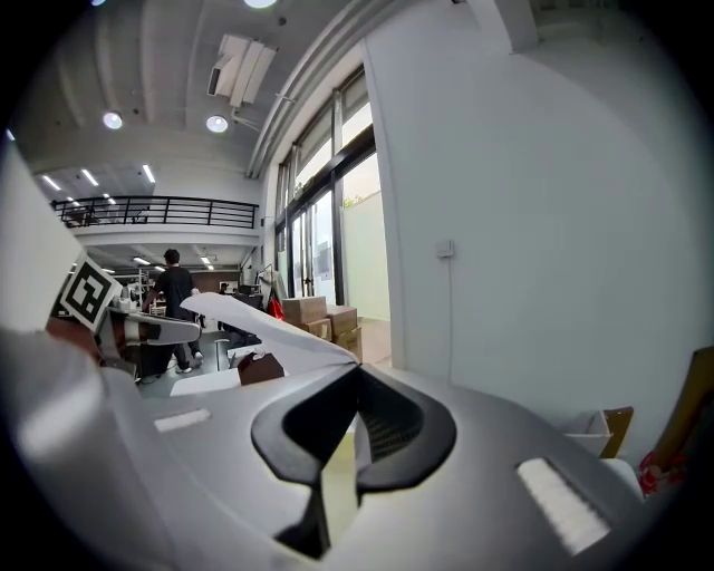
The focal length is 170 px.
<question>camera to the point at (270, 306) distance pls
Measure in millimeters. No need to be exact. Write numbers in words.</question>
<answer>two thousand seven hundred twelve millimetres</answer>
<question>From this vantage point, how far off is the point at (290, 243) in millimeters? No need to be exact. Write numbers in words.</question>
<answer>three thousand twenty-four millimetres</answer>
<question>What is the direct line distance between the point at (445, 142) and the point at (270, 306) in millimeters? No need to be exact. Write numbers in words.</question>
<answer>three thousand ninety millimetres</answer>
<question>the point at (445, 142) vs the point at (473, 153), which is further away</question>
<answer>the point at (445, 142)</answer>
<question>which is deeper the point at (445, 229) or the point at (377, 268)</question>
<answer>the point at (377, 268)</answer>
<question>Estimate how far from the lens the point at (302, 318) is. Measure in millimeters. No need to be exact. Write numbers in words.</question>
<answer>one thousand ninety-five millimetres</answer>
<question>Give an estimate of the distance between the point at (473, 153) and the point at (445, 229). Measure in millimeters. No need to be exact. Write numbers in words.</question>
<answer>four hundred twenty-two millimetres</answer>
